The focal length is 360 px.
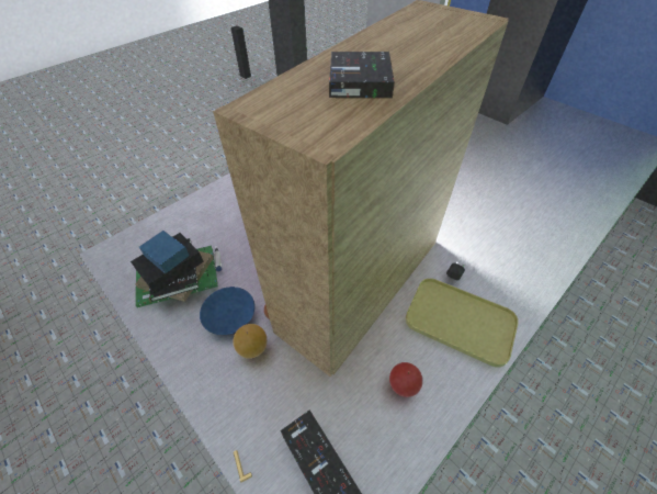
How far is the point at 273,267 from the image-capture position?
649 millimetres

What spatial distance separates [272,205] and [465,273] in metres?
0.71

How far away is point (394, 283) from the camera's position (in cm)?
90.8

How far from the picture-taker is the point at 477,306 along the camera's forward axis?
0.96 m

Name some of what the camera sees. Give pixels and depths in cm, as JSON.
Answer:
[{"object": "plate", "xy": [227, 311], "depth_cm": 95.7}, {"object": "box", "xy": [163, 251], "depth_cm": 92.6}, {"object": "tray", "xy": [463, 322], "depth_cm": 93.2}]

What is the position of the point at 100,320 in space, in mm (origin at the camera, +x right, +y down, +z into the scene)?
(-1155, 369, 1826)

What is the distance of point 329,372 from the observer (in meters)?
0.83

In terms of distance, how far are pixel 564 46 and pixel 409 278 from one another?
1.25 m

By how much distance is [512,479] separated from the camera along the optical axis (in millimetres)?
1381

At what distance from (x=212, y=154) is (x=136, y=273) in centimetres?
188.4

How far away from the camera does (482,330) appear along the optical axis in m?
0.92

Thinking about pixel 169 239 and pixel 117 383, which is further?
pixel 117 383

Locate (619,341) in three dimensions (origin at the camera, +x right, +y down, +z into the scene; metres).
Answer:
(1.366, 0.446, 1.727)

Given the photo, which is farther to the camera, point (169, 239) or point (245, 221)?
point (169, 239)

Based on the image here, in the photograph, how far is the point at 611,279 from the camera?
1.95m

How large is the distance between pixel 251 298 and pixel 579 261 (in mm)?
937

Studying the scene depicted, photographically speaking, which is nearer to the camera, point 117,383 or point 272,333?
point 272,333

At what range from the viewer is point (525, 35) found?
1.29m
